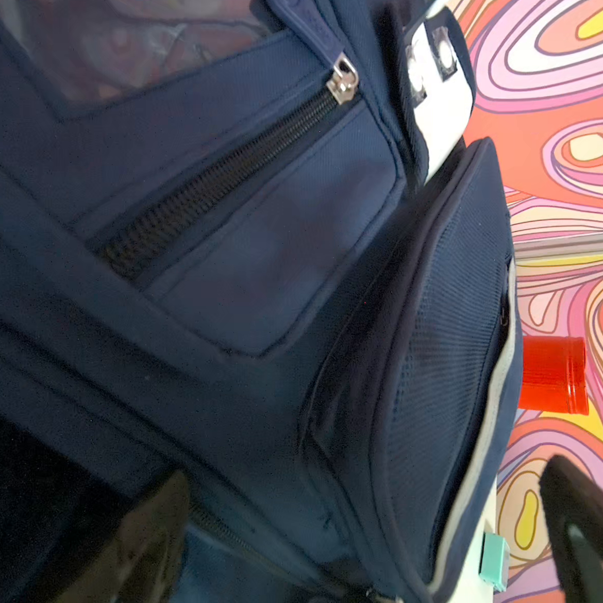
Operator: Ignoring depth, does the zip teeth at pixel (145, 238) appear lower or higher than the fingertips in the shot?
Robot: higher
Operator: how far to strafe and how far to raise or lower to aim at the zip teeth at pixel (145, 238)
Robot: 4.6 cm left, then 6.2 cm up
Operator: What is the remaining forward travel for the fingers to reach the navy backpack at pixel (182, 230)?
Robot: 1.8 cm
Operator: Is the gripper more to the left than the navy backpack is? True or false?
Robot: false
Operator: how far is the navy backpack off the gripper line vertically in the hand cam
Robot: 6.2 cm up
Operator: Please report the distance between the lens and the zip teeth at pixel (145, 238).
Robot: 7.8 cm
